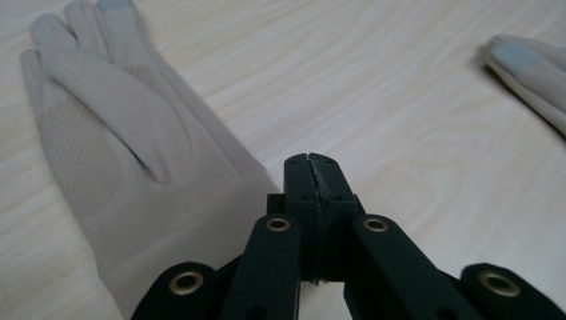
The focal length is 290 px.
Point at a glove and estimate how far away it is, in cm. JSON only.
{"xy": [166, 186], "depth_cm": 15.3}
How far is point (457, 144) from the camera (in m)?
0.18
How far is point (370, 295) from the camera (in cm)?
6.4
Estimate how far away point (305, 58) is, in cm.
21.2
